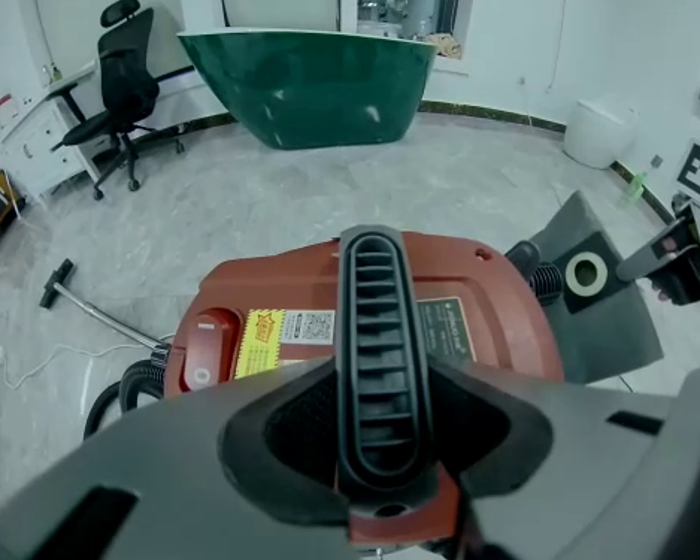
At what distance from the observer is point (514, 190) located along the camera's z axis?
84.3 cm

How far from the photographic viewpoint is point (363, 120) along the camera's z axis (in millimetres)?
906

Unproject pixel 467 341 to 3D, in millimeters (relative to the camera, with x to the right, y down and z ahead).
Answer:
(63, 35, 112)

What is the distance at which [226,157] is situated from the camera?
3.452ft

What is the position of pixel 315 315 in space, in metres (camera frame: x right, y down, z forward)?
(-0.021, 0.022, 0.141)

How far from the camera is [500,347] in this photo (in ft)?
0.350

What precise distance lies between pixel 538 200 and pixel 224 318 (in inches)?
48.49

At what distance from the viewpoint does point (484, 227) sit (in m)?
0.725

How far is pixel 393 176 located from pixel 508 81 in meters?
1.499

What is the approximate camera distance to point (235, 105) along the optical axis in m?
0.800

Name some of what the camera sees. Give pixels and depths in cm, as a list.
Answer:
- black ribbed handle (376, 330): 9.9 cm

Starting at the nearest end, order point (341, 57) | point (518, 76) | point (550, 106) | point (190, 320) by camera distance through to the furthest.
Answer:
point (190, 320) < point (341, 57) < point (518, 76) < point (550, 106)

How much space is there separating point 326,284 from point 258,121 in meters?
1.116

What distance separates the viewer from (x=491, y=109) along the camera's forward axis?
128.4 centimetres

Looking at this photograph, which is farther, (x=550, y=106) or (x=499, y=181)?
(x=550, y=106)

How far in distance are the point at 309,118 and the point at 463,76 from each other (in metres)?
1.260

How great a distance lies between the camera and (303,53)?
1.960 feet

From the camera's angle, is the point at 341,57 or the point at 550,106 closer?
the point at 341,57
